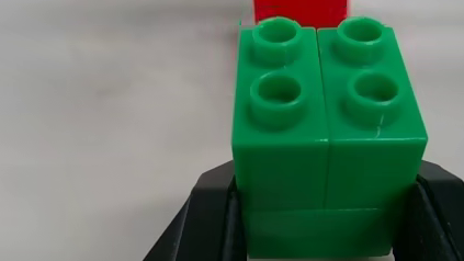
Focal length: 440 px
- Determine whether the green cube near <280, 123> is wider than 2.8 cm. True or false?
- False.
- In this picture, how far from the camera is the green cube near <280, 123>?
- About 7.3 cm.
